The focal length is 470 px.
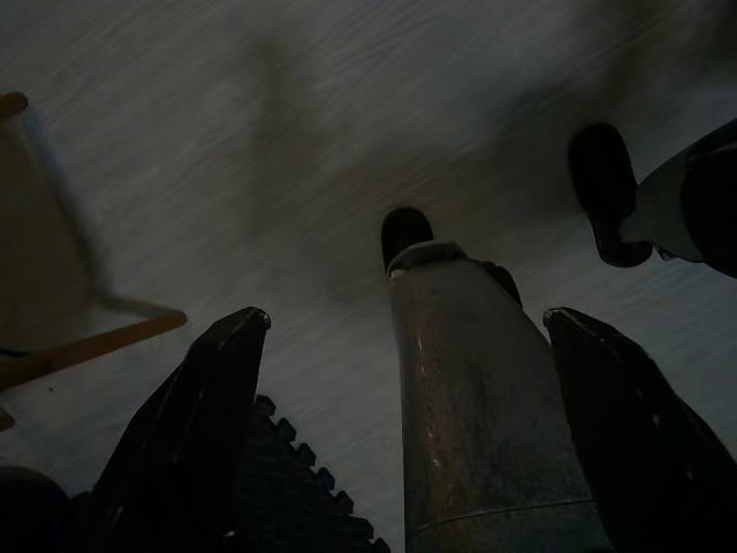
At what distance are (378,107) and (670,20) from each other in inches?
13.62

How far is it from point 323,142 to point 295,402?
352 mm

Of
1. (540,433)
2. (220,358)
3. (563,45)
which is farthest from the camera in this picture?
(563,45)

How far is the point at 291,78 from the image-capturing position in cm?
56.1

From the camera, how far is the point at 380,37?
54.5cm

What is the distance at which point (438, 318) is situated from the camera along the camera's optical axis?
0.187 meters

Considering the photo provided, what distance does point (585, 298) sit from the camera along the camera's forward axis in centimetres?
60.6

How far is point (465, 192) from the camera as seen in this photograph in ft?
1.920

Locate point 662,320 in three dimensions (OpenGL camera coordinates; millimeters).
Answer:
(378, -60, -606)

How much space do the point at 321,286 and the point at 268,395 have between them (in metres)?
0.176

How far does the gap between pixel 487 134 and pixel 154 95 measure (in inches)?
16.15

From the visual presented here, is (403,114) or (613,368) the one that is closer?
(613,368)

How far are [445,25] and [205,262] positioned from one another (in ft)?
1.361

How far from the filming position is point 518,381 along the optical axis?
0.143 meters

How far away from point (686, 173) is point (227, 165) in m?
0.486

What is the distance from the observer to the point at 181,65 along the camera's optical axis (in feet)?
1.843

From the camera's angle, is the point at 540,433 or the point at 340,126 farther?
the point at 340,126

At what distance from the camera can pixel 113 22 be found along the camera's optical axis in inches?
21.72

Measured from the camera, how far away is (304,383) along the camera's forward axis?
645 millimetres

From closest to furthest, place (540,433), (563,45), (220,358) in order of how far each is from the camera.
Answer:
(220,358) → (540,433) → (563,45)

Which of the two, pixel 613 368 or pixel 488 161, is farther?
pixel 488 161

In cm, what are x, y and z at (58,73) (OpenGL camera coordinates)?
(-38.5, 24.7, -56.9)

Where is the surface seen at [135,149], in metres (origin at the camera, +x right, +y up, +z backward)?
(-0.300, 0.159, -0.589)
